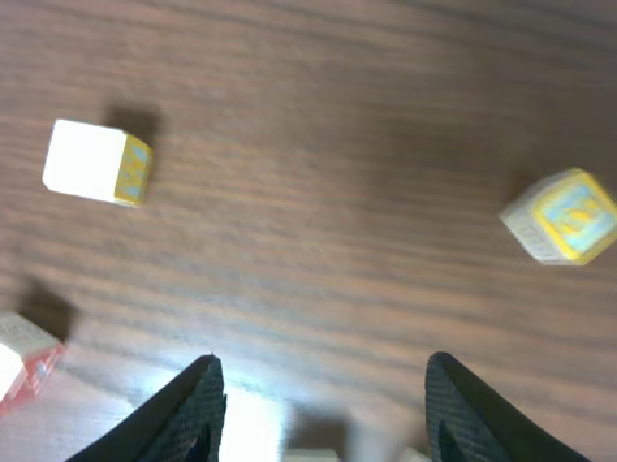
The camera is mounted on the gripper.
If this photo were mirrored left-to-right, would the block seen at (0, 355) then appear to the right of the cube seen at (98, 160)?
yes
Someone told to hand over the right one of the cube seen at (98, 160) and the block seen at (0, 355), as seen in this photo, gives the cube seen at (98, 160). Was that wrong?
no
